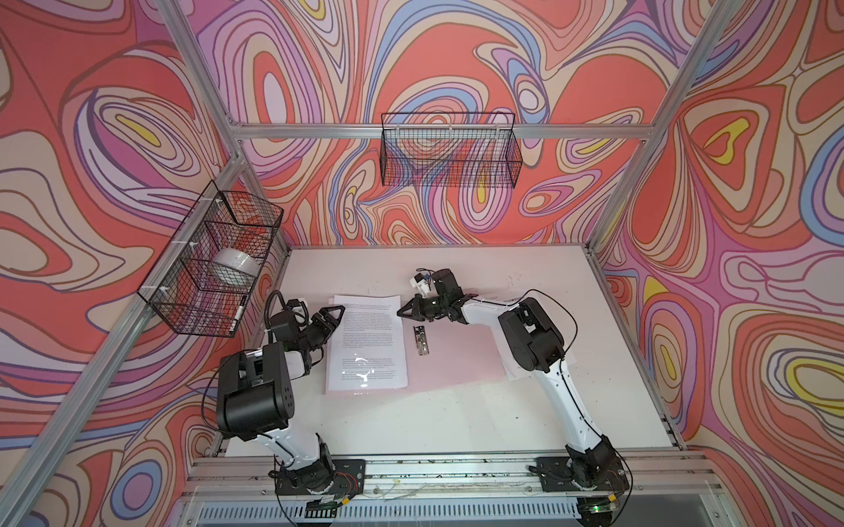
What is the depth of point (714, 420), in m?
0.741
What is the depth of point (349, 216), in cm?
117.7
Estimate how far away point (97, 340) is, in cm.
55.5
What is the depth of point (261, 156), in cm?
98.8
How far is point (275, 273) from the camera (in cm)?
120.7
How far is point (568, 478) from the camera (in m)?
0.739
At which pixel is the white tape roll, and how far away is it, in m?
(236, 266), 0.747 m
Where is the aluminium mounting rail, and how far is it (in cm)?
(210, 477), 75.5 cm
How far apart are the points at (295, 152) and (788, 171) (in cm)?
115.0
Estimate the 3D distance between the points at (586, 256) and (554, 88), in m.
0.627
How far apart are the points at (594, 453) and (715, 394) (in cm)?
34.8
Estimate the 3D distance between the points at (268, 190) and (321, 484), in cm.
87.7
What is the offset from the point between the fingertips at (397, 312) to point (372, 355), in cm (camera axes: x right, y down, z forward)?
-6.2, 11.1, -10.1
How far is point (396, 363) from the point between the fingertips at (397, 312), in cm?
17.0
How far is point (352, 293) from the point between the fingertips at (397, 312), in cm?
17.7
